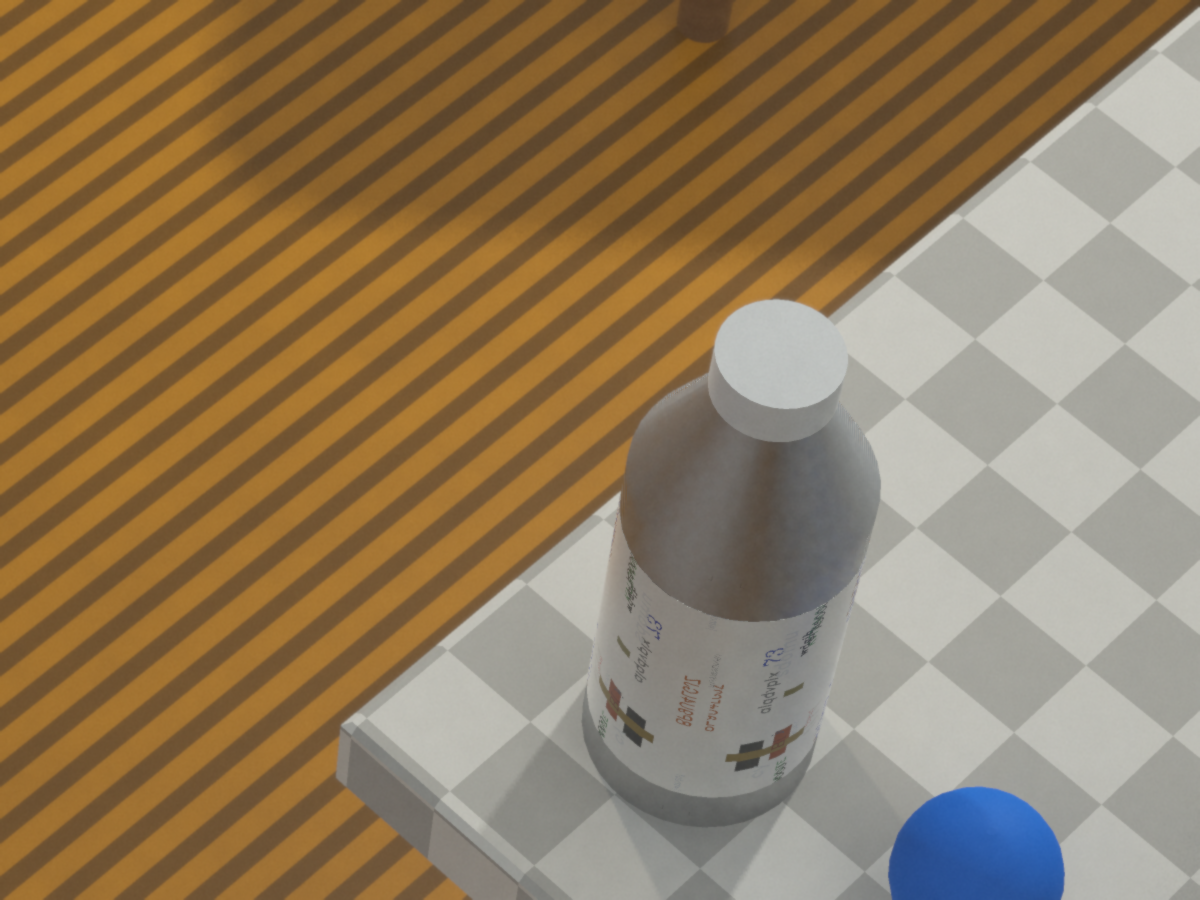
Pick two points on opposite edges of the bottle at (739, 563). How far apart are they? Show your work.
Actual span ≈ 5.9 cm
Edge pixels: (613, 532), (855, 592)
Apparent span = √((855 − 613)² + (592 − 532)²) = 249 px
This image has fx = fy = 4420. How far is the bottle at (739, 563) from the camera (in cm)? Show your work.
Depth = focal length × actual span ÷ apparent span = 4420 × 5.9 ÷ 249 = 104.7 cm
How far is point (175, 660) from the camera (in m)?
2.08
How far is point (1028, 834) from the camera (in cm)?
106.0
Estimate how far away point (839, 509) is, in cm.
100.7
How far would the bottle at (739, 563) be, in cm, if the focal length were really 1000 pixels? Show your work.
Depth = focal length × actual span ÷ apparent span = 1000 × 5.9 ÷ 249 = 23.7 cm
